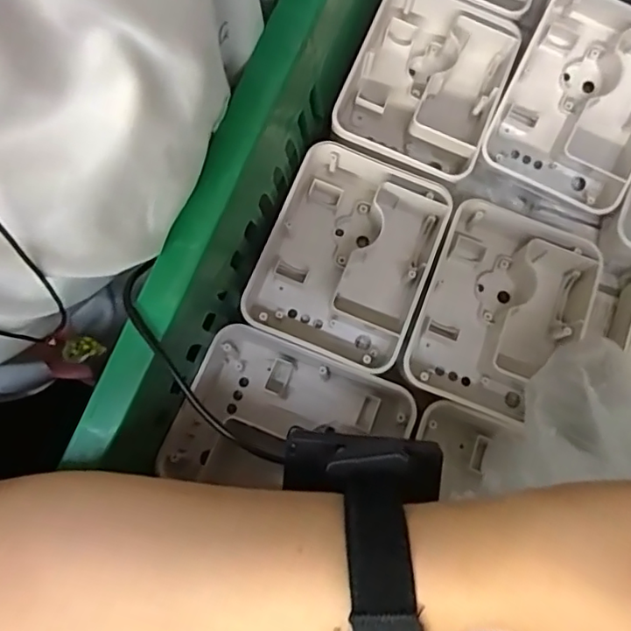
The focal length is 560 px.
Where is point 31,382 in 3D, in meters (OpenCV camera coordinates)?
(-0.230, 0.052, 0.476)

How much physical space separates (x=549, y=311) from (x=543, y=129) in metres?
0.129

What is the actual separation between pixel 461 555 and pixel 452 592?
0.47 inches

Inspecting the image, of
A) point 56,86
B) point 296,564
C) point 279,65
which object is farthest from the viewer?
point 279,65

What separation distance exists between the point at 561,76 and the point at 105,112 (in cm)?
32.2

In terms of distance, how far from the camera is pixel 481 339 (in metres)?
0.364

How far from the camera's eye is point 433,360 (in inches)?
14.34

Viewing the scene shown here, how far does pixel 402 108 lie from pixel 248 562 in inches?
12.15

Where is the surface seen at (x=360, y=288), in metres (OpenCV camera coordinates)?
(0.031, -0.019, 0.371)

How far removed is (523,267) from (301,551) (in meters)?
0.229

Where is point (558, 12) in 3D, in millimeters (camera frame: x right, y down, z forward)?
(170, -211, 359)

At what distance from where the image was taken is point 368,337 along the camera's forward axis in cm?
36.7

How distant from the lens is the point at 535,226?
350mm

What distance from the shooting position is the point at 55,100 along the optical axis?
182 millimetres

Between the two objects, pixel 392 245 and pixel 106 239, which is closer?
pixel 106 239

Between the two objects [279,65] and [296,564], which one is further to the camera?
[279,65]

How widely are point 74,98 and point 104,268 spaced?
0.073m

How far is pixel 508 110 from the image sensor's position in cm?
37.5

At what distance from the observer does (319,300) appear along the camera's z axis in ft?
1.211

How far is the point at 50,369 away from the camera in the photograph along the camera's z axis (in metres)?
0.470

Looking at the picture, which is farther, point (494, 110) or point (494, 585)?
point (494, 110)

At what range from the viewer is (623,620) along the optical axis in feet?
0.557

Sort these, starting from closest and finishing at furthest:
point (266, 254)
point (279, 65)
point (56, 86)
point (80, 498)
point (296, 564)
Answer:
point (56, 86) < point (296, 564) < point (80, 498) < point (279, 65) < point (266, 254)
